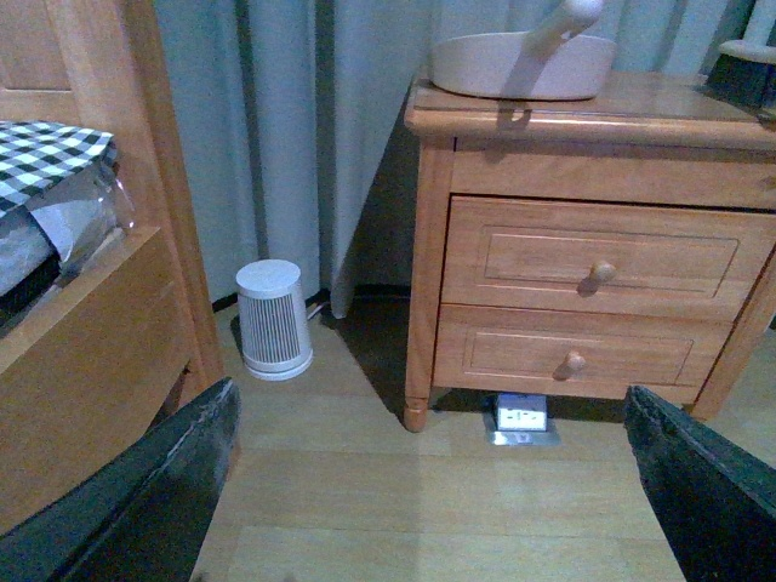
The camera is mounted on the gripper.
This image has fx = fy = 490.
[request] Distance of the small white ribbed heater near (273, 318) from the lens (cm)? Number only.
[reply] 81.2
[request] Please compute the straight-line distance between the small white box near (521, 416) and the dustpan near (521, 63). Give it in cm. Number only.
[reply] 51.2
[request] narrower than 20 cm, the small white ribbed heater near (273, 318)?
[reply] yes
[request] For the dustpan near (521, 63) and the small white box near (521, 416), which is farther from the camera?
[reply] small white box
